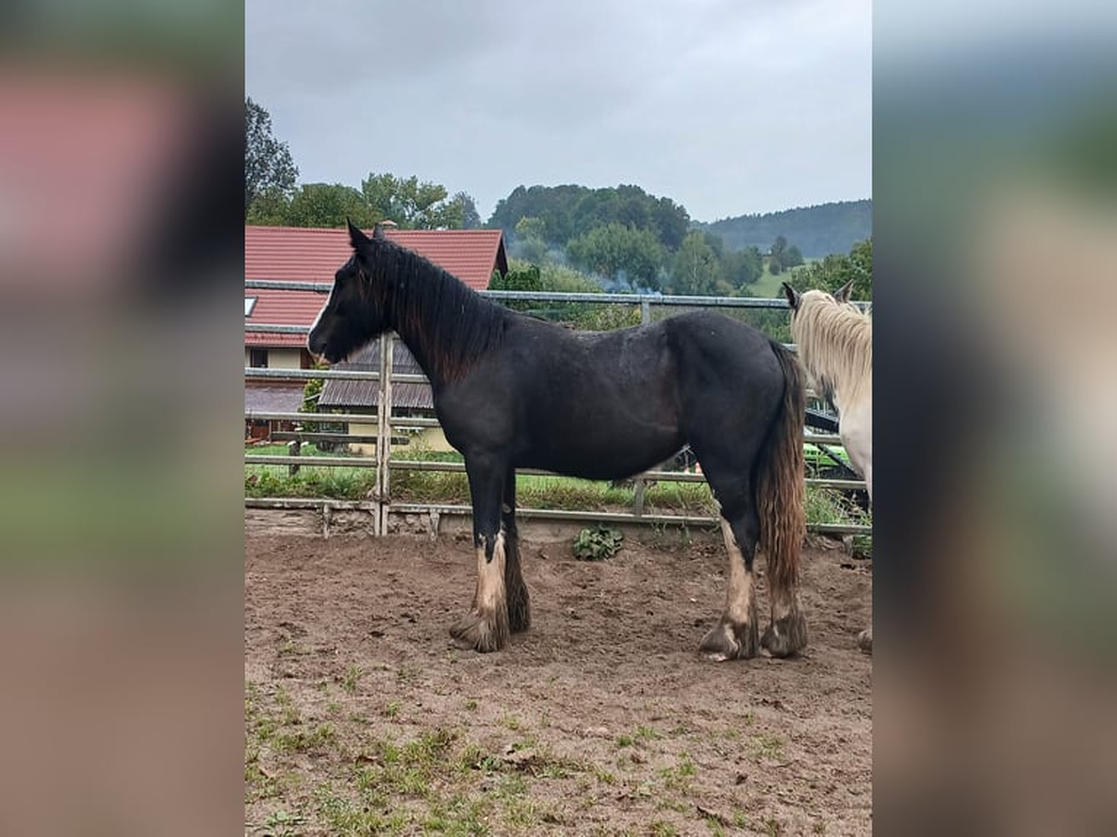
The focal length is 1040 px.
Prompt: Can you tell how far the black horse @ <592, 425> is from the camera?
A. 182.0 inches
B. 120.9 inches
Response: A

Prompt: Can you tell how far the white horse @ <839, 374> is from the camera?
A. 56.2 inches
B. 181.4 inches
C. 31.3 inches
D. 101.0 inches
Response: B

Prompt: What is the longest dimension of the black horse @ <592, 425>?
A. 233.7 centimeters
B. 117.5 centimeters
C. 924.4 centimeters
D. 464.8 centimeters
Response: A

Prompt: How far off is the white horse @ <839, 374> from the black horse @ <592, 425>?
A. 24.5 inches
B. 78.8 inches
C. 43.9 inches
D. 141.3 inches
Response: C

